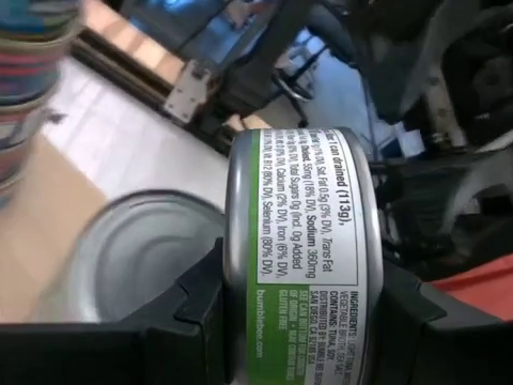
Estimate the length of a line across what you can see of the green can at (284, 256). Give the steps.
Real span ≈ 3.5 cm
Edges: (224, 256), (381, 256)
Span in pixels = 381 - 224 = 157 px
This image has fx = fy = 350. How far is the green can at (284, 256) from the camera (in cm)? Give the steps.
Depth = focal length · real span / span in pixels = 350 · 3.5 / 157 = 7.8 cm
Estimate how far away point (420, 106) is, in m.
0.21
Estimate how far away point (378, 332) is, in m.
0.07
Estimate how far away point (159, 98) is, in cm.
62.7
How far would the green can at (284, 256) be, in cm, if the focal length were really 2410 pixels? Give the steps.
Depth = focal length · real span / span in pixels = 2410 · 3.5 / 157 = 53.7 cm
